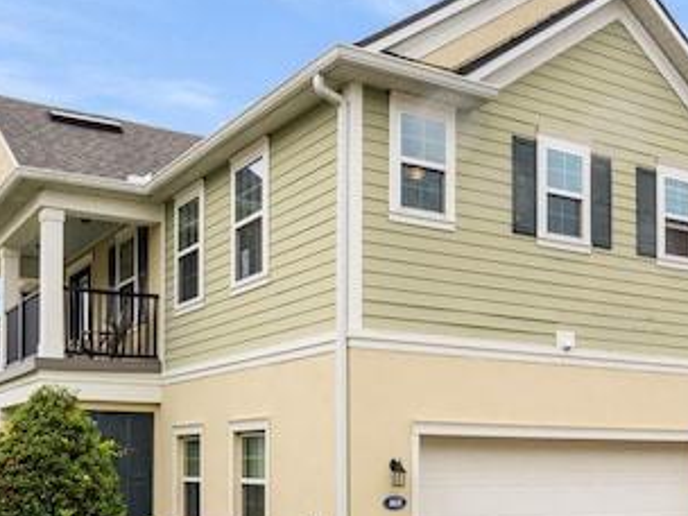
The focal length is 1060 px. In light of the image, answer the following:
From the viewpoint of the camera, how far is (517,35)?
1321 cm

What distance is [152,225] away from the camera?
1590 centimetres

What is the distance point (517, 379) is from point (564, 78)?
12.1ft

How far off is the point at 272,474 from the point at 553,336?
11.6 ft

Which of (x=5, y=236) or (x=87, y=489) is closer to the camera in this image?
(x=87, y=489)

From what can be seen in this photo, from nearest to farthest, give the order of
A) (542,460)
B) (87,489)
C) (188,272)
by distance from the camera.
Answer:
1. (87,489)
2. (542,460)
3. (188,272)

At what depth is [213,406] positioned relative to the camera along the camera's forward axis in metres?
13.3

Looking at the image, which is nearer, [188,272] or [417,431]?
[417,431]

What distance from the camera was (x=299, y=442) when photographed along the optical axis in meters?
11.1

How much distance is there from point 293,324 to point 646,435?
4.63 metres

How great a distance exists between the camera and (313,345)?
11.0 m

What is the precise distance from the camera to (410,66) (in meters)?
10.7

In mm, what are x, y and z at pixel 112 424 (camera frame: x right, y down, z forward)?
(-3255, 2337, 14836)

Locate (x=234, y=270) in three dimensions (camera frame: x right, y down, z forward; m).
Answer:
(-1.35, 0.16, 13.08)

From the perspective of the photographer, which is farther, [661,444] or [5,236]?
[5,236]

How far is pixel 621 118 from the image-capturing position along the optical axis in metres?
13.1

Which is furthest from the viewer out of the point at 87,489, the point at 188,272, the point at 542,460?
the point at 188,272

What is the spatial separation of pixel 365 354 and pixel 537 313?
2459mm

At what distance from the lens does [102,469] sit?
10.5 metres

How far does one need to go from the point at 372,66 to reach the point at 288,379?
11.4 ft

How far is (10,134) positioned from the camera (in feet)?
55.1

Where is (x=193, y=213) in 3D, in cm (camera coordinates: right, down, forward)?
(-207, -60, 1463)

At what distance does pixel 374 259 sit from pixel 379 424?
1.66 m
